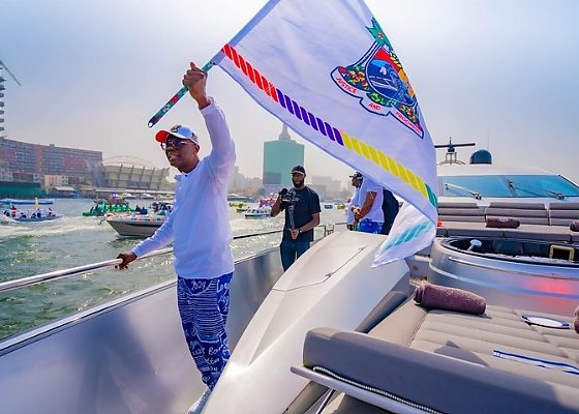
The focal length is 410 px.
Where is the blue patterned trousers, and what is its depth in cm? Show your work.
Pixel: (206, 323)
Opposite edges: (201, 278), (212, 388)
Span in the image = √((212 - 201)² + (388 - 278)²) = 111 px
Physical span ≈ 84.1 cm
Depth = focal length · physical span / span in the image = 410 · 84.1 / 111 = 310.6 cm
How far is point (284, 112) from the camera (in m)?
2.511
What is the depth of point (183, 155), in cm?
311.4
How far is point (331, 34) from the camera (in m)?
2.642
